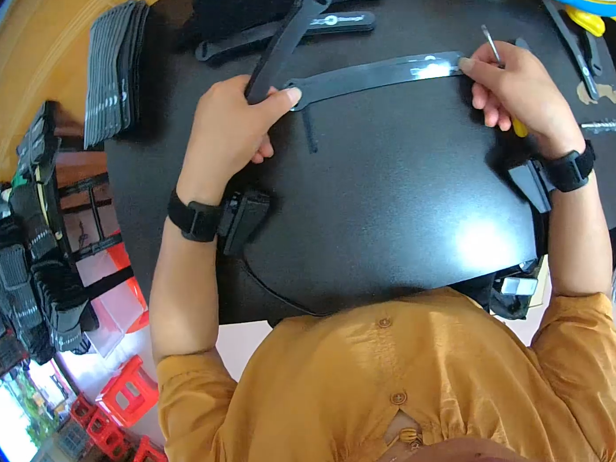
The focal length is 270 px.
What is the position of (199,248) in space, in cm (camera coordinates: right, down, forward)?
(-10.8, 1.7, 25.2)

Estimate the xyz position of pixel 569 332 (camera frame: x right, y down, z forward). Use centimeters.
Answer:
(26.7, 11.1, 16.7)

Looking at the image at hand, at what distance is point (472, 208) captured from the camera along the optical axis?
24.9 centimetres

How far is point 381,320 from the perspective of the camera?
24.9cm

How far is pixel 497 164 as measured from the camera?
234 mm

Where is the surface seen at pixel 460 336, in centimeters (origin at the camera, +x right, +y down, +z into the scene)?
(14.2, 10.3, 21.4)

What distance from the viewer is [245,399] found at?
21.6 centimetres

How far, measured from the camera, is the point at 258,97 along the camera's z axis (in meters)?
0.222

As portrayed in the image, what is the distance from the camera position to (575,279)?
0.619 ft

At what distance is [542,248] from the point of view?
23.3 cm

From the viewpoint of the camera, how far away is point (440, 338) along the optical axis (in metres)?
0.209

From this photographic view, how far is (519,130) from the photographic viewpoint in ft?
0.683
